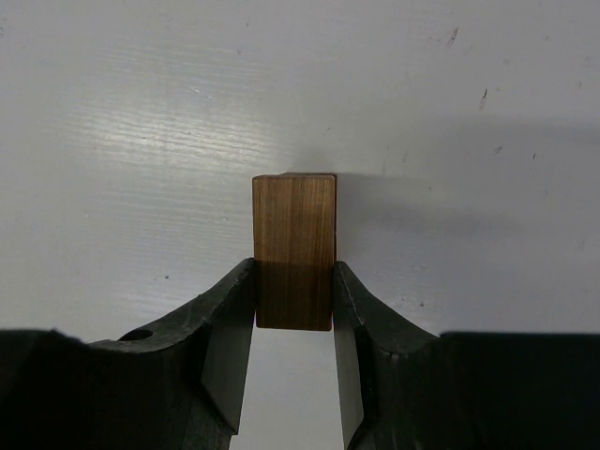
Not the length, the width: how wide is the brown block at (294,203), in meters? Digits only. 0.030
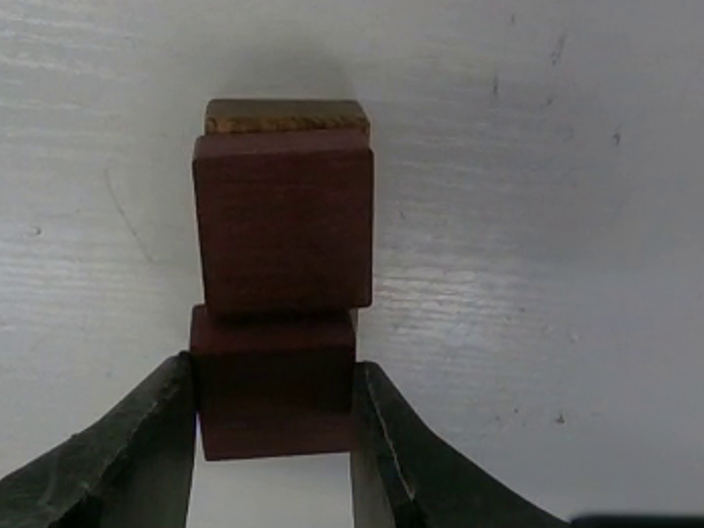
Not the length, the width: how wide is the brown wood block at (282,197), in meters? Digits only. 0.029
